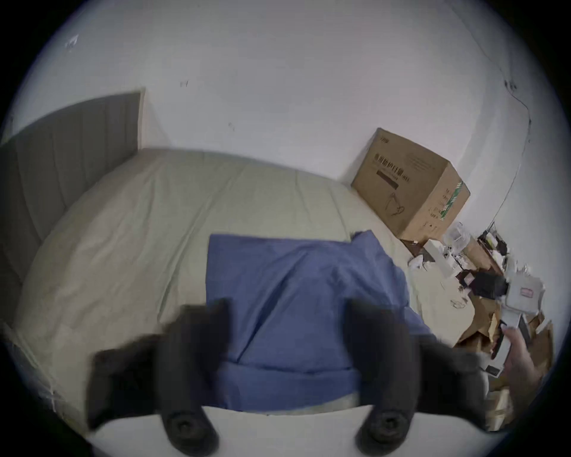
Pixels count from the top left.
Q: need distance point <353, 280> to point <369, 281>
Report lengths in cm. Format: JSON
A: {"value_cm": 5.3}
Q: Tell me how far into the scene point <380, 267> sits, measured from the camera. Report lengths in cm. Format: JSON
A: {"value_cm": 50.3}
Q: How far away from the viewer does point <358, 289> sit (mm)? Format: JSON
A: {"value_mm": 406}
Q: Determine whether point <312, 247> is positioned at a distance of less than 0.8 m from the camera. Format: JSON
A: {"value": true}
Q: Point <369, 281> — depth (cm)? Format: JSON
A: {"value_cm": 42.8}
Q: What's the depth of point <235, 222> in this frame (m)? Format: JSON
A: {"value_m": 0.488}
